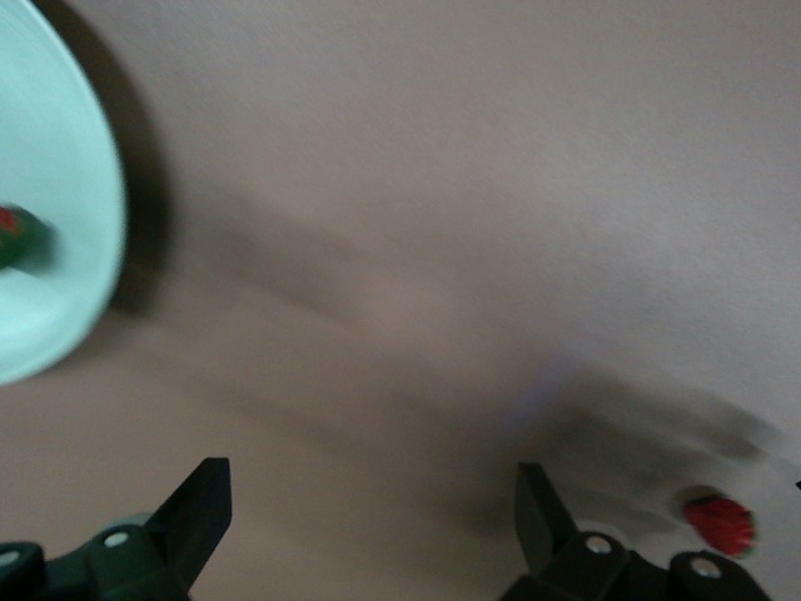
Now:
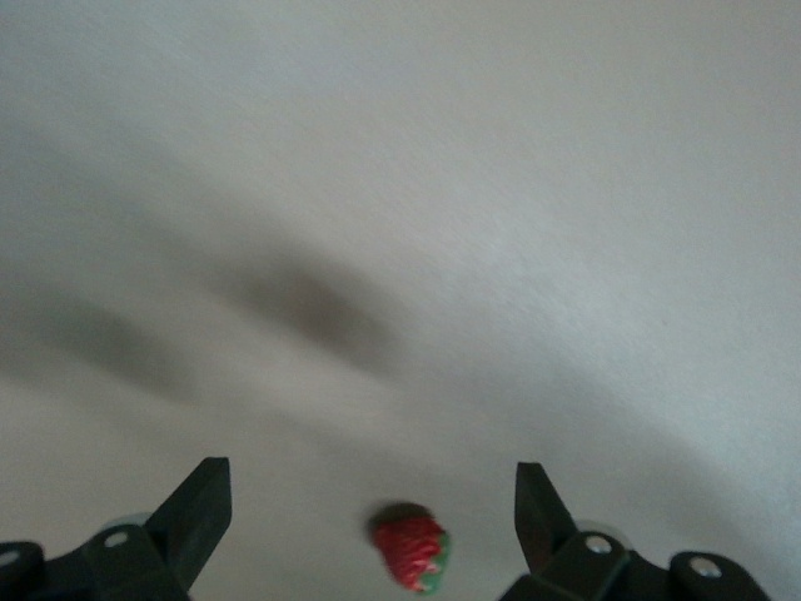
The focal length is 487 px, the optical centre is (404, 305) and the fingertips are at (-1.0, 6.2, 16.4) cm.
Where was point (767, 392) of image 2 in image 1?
out of view
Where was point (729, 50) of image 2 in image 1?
out of view
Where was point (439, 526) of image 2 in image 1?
[749, 512]
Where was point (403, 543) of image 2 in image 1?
[721, 525]
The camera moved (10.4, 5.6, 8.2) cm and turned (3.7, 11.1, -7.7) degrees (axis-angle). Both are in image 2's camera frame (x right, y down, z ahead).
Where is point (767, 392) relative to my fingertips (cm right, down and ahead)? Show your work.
Same point in image 1: out of view, so can't triangulate
Depth by eye ≈ 25.1 cm
Right of the camera ≈ 19.0 cm
Down from the camera ≈ 4.5 cm
From the fingertips = (right, down, depth) − fingertips = (19.0, 4.5, 25.1) − (-1.0, 6.2, 16.4) = (20.0, -1.7, 8.7) cm
If I closed now, would that point be between the fingertips? no
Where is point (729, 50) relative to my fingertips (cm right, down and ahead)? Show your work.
Same point in image 1: out of view, so can't triangulate
Depth by eye ≈ 19.3 cm
Right of the camera ≈ 13.0 cm
Down from the camera ≈ -10.2 cm
From the fingertips = (right, down, depth) − fingertips = (13.0, -10.2, 19.3) − (-1.0, 6.2, 16.4) = (14.0, -16.4, 2.9) cm
If I closed now, would that point be between the fingertips? no
